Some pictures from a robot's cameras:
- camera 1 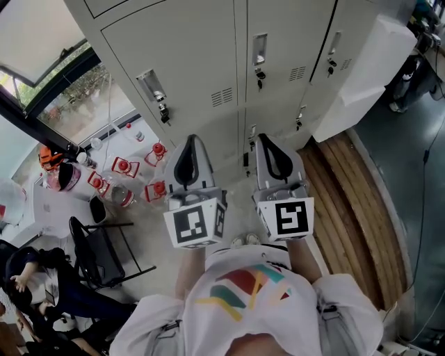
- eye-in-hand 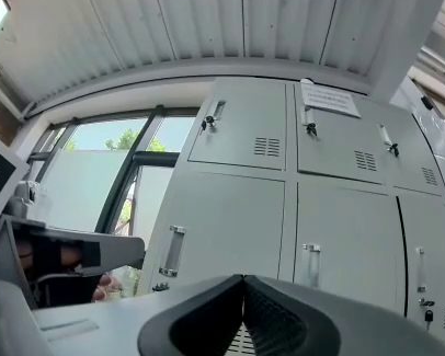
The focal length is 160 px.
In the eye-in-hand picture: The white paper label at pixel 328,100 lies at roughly 0.50m from the camera.
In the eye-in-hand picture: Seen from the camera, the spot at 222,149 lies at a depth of 0.45m.
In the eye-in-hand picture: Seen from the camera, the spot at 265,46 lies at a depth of 1.29m.
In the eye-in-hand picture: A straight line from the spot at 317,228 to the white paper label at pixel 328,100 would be 0.47m long.
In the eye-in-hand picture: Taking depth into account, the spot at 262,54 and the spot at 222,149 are 1.47m apart.
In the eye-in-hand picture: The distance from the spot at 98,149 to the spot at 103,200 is 0.73m.
